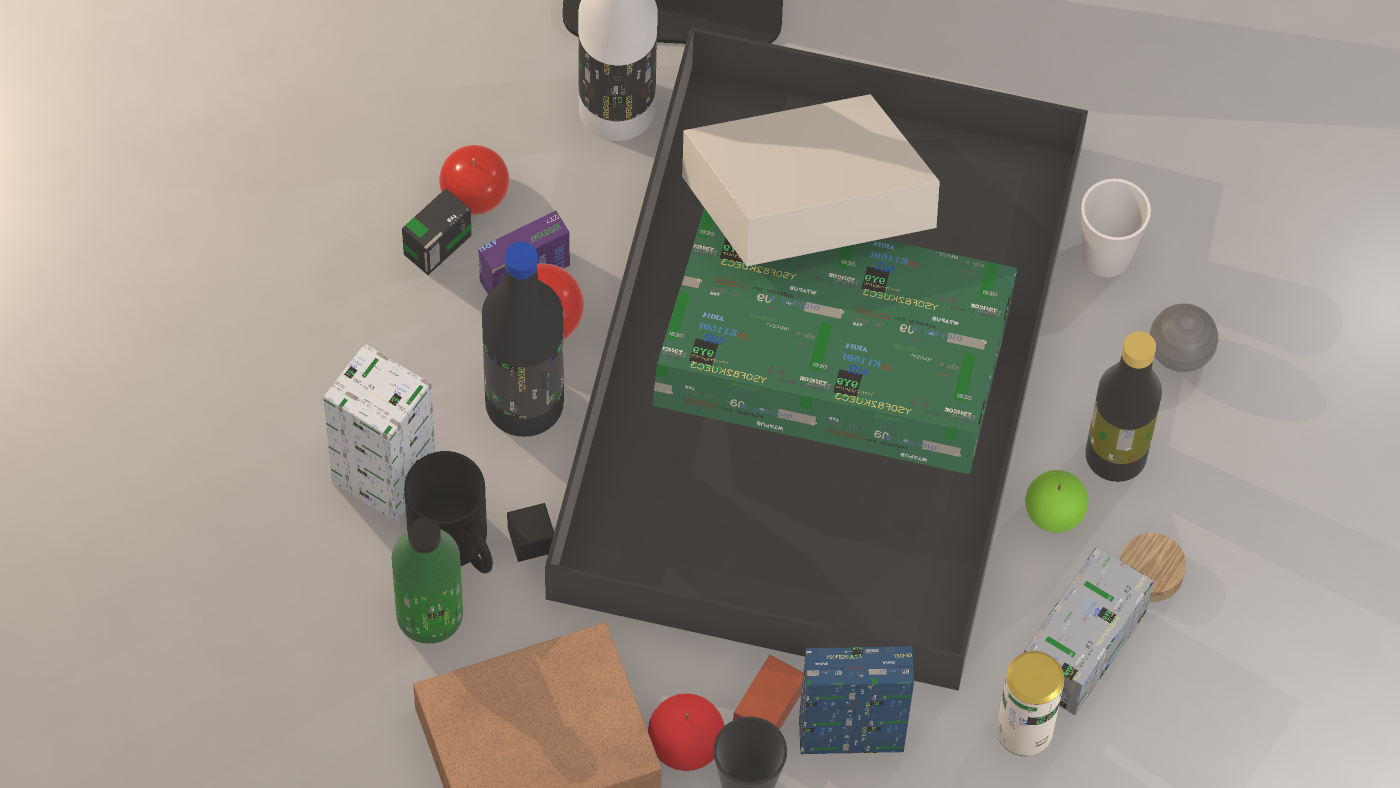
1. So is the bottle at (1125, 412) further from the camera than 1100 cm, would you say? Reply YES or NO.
NO
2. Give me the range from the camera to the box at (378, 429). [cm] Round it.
about 468 cm
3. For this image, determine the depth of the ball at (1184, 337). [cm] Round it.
about 488 cm
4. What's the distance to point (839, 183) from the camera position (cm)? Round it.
about 487 cm
